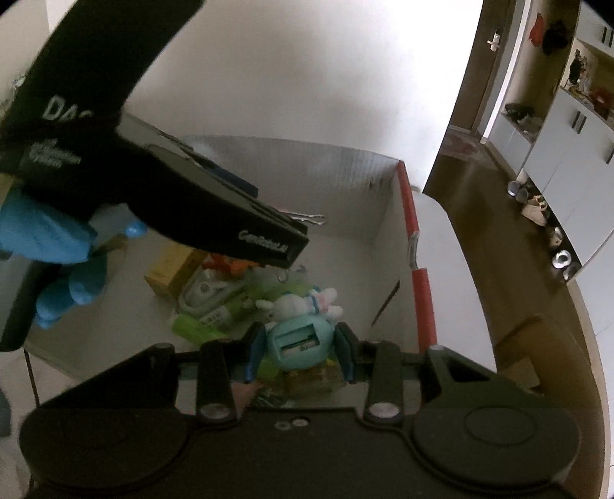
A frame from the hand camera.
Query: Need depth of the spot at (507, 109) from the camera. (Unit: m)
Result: about 1.719 meters
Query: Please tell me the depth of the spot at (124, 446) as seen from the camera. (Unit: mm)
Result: about 42 millimeters
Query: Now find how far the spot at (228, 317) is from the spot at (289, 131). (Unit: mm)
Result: about 909 millimeters
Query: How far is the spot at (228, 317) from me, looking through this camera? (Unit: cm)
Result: about 21.5 centimeters
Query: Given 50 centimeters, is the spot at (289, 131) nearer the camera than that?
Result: no
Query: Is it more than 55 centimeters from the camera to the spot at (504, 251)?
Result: yes
